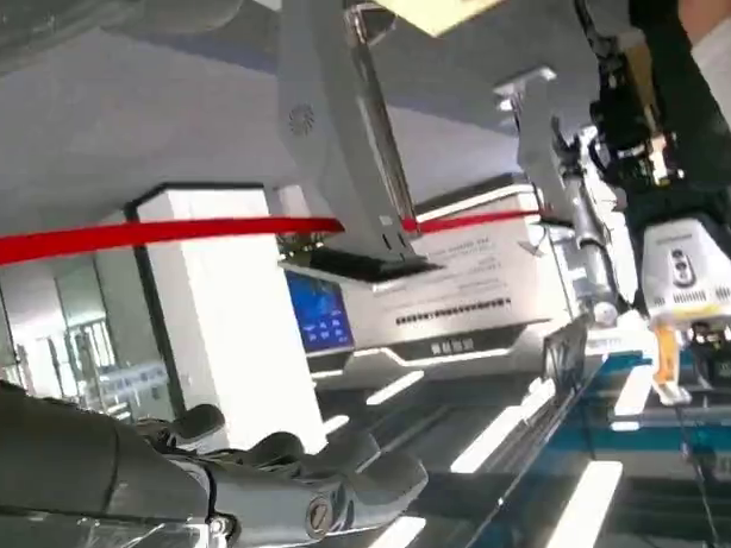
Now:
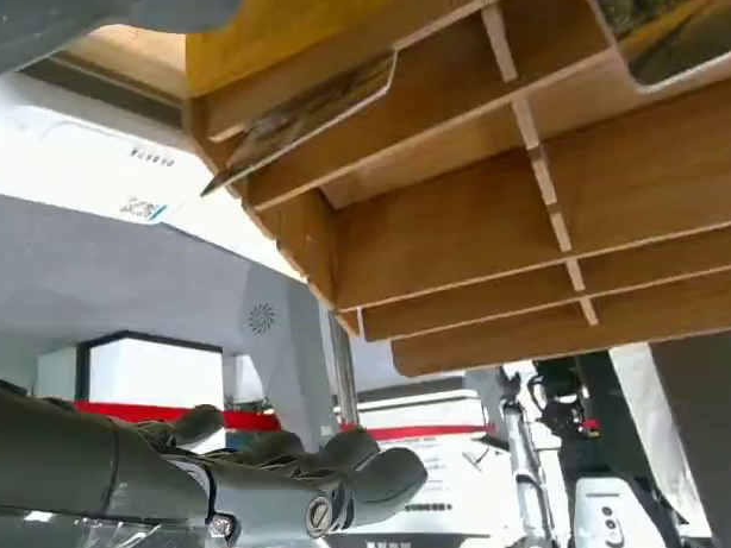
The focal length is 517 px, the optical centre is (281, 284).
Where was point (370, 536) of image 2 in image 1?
[434, 340]
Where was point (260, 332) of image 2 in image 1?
[301, 134]
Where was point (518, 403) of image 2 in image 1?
[579, 168]
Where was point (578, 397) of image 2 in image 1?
[645, 148]
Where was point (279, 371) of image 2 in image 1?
[328, 171]
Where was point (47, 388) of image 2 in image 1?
[107, 252]
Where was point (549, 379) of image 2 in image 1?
[612, 136]
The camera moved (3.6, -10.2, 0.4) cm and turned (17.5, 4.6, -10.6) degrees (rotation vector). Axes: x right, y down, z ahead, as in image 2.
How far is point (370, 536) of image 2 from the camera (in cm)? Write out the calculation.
Match in image 1: (434, 340)
Lens distortion: small
Corrected for the turn = (434, 340) rotated by (-17.5, -4.6, 10.6) degrees = (373, 533)
Shift in x = 373 - 370 = 3 px, too small to triangulate
Estimated depth: about 809.2 cm
